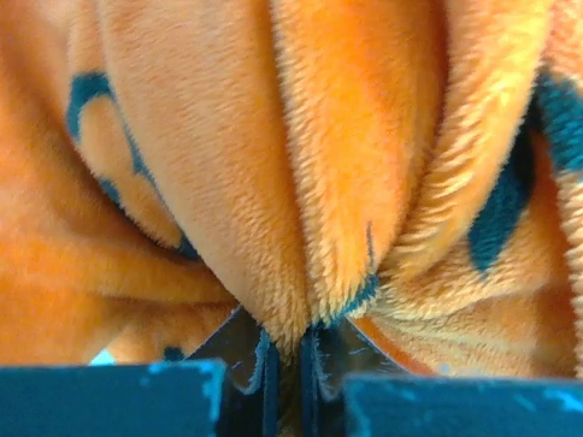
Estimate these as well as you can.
What's the depth of the spot at (281, 194) in this frame?

From the lens, the spot at (281, 194) is about 9.8 cm away.

Tell me the distance between the spot at (455, 59) and the spot at (68, 140).

The distance from the spot at (455, 59) to the spot at (68, 140) is 10.5 cm.

Say the depth of the spot at (455, 59).

The spot at (455, 59) has a depth from the camera of 9.4 cm.

For this image, is the camera closer to the spot at (9, 195) or not, when compared with the spot at (395, 172)?

No

Give me the range from the camera to the spot at (520, 264).

From the viewpoint of this photo, the spot at (520, 264) is 10.8 cm away.

farther from camera: the spot at (314, 319) or the spot at (68, 140)?

Checking the spot at (314, 319) against the spot at (68, 140), the farther from the camera turns out to be the spot at (68, 140).

